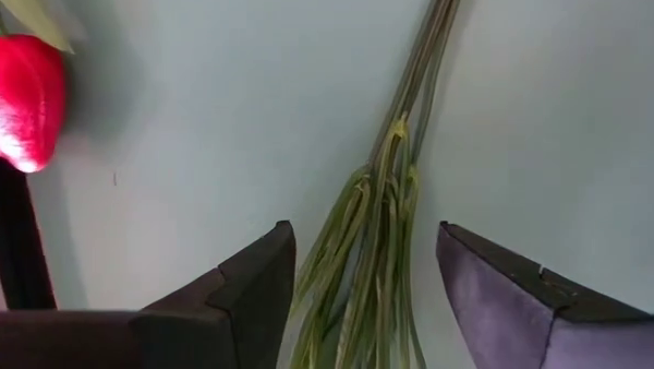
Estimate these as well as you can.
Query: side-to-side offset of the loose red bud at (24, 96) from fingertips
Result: left: 0.11 m
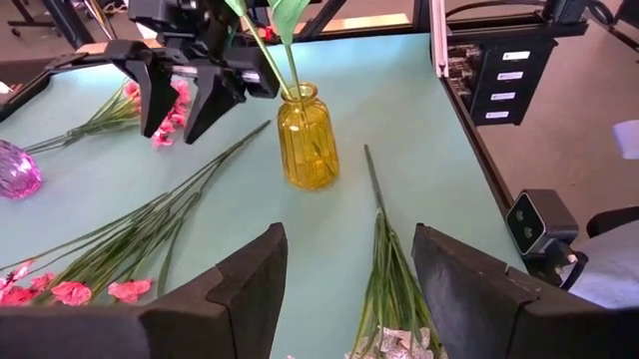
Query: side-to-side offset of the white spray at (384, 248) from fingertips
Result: right: 0.05 m
